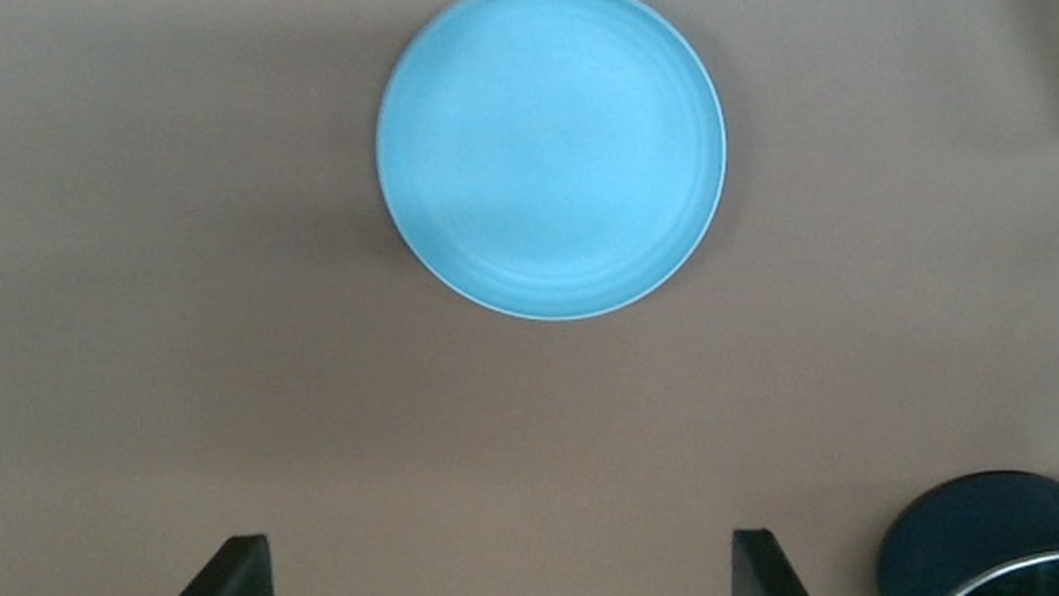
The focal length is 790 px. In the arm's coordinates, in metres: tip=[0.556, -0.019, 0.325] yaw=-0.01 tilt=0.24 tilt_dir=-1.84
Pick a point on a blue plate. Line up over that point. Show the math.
Blue plate: at (554, 142)
Where the gripper would land: (566, 172)
Error right in the picture ≈ -0.007 m
Error up in the picture ≈ 0.019 m
Picture right, in the arm's axes = (cos(yaw), sin(yaw)) = (cos(-0.01), sin(-0.01)) = (1.000, -0.010)
Picture up, in the arm's axes = (-sin(yaw), cos(yaw)) = (0.010, 1.000)
Move = error right × picture right + error up × picture up = -0.007 × (1.000, -0.010) + 0.019 × (0.010, 1.000) = (-0.007, 0.019) m
Target = tip + move = (0.556, -0.019) + (-0.007, 0.019) = (0.549, 0.000) m
Distance to move = √((-0.007)² + 0.019²) = 0.02025 m
Lined up already (within 0.02 m)? 0.02025 ≥ 0.02, so no
